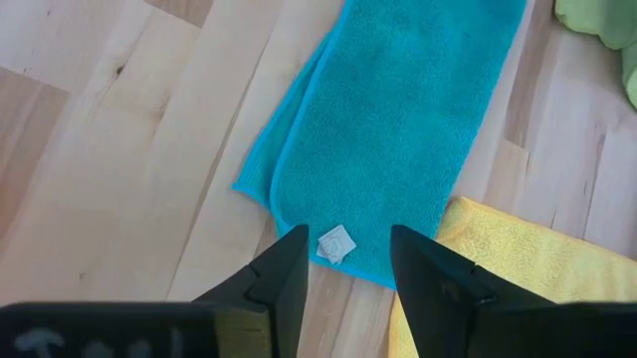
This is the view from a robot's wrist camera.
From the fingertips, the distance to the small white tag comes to 0.13m.
